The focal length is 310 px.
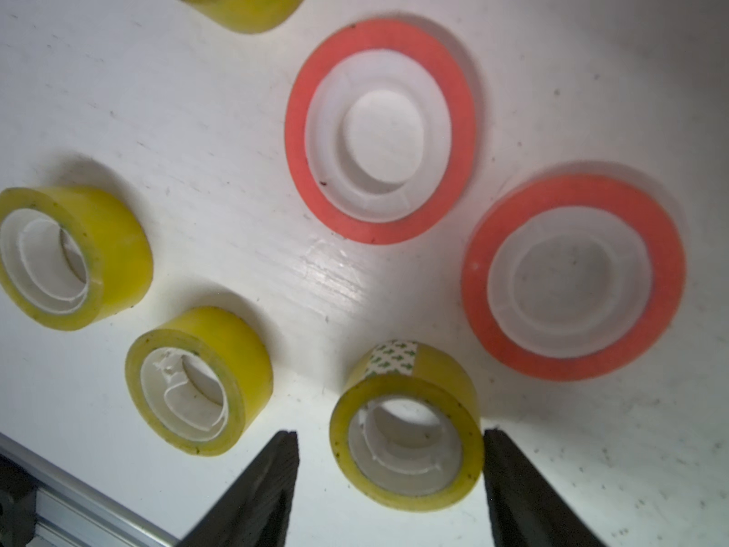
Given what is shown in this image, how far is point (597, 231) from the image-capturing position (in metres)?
0.08

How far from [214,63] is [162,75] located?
0.02m

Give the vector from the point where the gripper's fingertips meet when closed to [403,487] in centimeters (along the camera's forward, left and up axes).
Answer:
(0.3, -0.5, -1.4)

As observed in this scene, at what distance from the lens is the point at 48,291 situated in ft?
0.38

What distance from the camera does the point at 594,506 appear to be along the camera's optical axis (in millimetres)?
102

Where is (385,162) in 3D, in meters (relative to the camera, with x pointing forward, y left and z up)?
(0.087, -0.006, 0.030)

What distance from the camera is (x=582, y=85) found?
0.07 meters

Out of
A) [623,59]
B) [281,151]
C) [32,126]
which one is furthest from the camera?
[32,126]

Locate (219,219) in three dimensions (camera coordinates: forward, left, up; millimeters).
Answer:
(108, 49, 17)

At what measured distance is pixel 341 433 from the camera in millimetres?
101

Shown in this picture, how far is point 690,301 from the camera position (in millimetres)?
77

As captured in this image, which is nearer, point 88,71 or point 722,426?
point 722,426

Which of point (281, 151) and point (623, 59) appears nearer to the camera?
point (623, 59)

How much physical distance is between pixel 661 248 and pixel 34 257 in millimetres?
195

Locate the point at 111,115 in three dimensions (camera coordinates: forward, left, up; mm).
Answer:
(107, 83, 49)

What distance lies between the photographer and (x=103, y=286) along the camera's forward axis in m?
0.11

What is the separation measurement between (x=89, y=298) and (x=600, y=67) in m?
0.16

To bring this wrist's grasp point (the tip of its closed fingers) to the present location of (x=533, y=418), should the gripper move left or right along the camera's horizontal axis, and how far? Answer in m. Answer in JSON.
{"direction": "right", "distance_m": 0.049}

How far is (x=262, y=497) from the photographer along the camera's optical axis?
7.3 cm

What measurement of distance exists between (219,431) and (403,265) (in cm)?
8.5

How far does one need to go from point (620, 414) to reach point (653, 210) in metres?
0.06

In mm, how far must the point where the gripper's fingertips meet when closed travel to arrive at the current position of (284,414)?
49

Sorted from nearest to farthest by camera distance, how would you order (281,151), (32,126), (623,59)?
(623,59) < (281,151) < (32,126)

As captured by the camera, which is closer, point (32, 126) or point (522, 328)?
point (522, 328)

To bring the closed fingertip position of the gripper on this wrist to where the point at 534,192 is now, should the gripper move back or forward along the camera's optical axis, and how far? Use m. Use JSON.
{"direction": "back", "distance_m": 0.021}

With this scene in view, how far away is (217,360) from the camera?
104 millimetres

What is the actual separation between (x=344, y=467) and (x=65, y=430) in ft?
0.51
